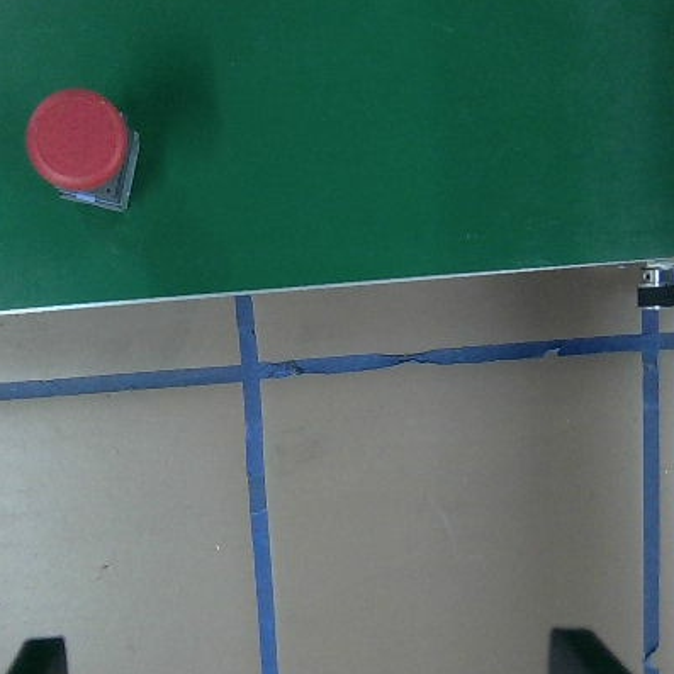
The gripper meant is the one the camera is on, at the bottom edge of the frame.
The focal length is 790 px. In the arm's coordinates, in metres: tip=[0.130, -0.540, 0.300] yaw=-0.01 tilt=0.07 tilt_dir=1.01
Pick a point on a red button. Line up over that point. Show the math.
Red button: pixel (77, 136)
Going straight down, the gripper lands at: (247, 438)
Offset right in the picture: about -0.070 m
Offset up in the picture: about 0.142 m
Picture right, in the arm's axes = (cos(yaw), sin(yaw)) = (cos(-0.01), sin(-0.01)) = (1.000, -0.010)
Picture up, in the arm's axes = (-sin(yaw), cos(yaw)) = (0.010, 1.000)
Move = offset right * picture right + offset up * picture up = -0.070 * (1.000, -0.010) + 0.142 * (0.010, 1.000) = (-0.069, 0.143) m
New position = tip + move = (0.130, -0.540) + (-0.069, 0.143) = (0.061, -0.397) m
Length of the move = sqrt((-0.069)^2 + 0.143^2) = 0.159 m
Lined up before moving (within 0.02 m)? 0.159 >= 0.02, so no
